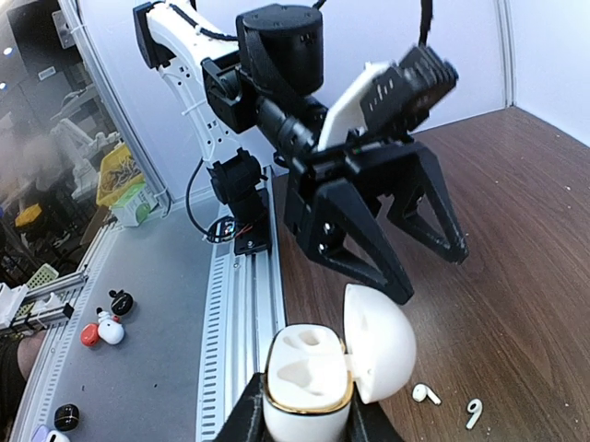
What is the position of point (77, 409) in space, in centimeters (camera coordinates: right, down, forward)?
(-35.3, 30.3, 34.5)

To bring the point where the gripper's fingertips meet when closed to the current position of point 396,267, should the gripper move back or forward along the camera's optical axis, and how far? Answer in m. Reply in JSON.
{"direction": "forward", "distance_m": 0.070}

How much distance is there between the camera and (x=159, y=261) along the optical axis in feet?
1.996

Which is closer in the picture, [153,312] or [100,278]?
[153,312]

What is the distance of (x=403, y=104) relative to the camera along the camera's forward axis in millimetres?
137

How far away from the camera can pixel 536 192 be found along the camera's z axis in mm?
431

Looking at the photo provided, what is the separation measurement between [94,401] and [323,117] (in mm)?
518

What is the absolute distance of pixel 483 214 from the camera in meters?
0.442

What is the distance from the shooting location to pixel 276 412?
0.202 feet

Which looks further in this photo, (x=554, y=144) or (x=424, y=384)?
(x=554, y=144)

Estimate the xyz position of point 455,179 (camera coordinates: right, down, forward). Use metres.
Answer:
(0.290, -0.074, 0.529)

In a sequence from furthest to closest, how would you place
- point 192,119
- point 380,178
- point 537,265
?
point 192,119 > point 537,265 > point 380,178

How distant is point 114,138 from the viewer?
1.085 meters

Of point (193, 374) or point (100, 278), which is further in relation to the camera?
point (100, 278)

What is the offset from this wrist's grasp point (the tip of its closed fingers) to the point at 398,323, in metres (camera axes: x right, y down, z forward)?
(0.024, -0.027, -0.016)

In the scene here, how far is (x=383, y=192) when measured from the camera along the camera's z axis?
0.745 feet

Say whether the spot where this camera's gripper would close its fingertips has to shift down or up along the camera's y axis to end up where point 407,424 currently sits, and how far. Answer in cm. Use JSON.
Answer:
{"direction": "down", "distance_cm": 15.2}

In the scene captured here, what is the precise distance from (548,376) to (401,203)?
25.9cm

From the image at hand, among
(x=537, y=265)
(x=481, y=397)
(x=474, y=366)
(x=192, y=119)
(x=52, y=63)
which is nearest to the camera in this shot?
(x=481, y=397)

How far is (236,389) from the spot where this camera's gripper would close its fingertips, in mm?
304

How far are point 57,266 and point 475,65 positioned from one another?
11.401 ft

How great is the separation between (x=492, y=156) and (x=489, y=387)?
46.9cm

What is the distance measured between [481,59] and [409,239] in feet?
1.966

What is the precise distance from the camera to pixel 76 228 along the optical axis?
2.872 meters

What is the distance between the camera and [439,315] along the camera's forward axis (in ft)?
1.121

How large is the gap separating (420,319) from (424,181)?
21.8cm

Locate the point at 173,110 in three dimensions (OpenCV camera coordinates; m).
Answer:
(-0.297, -0.255, 0.669)
